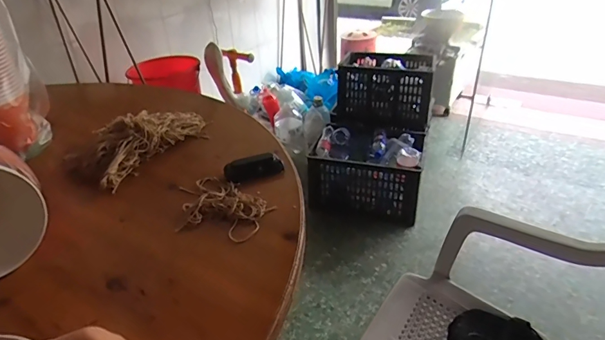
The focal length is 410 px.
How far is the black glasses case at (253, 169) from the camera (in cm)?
76.5
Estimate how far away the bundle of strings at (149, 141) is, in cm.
84.5
